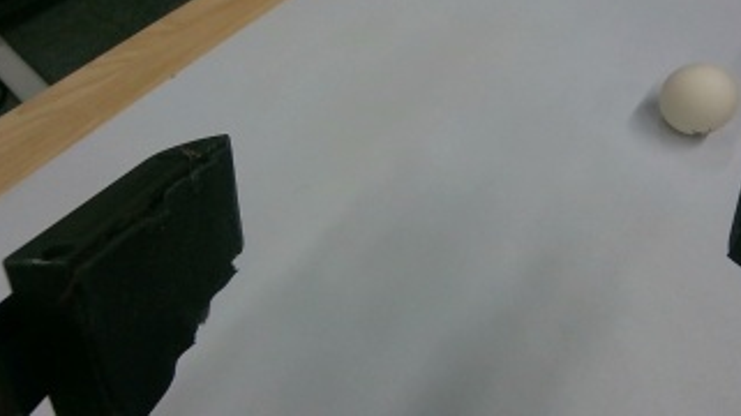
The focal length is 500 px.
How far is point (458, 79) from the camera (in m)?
0.328
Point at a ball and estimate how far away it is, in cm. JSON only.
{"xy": [698, 98], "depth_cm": 26.5}
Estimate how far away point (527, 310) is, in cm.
23.2
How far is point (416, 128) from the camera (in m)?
0.305
